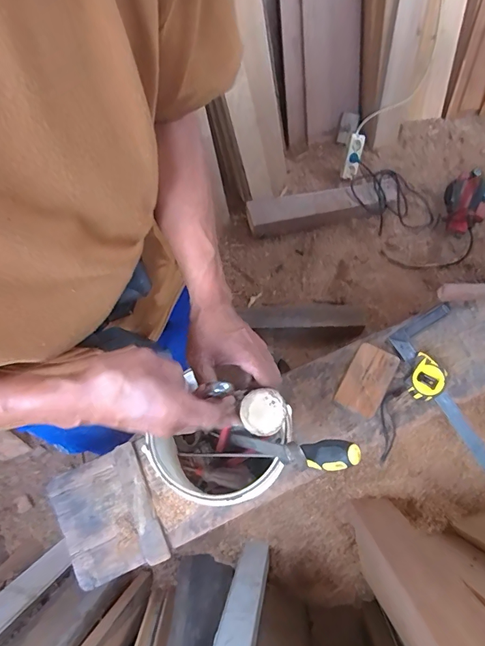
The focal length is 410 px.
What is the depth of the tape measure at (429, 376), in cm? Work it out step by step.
Endpoints: (423, 352), (424, 400)
Real span ≈ 8.5 cm
Apparent span = √((424 - 423)² + (400 - 352)²) = 48 px
Depth = focal length · real span / apparent span = 410 · 8.5 / 48 = 72.6 cm
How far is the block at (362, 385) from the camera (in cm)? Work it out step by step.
Endpoints: (382, 349), (350, 411)
Real span ≈ 12.3 cm
Apparent span = √((382 - 350)² + (411 - 349)²) = 70 px
Depth = focal length · real span / apparent span = 410 · 12.3 / 70 = 72.0 cm
